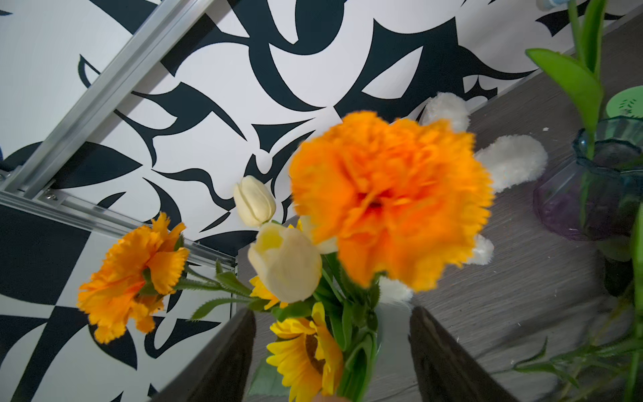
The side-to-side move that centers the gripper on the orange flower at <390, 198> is 24 mm right.
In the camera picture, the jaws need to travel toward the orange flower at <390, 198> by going up.
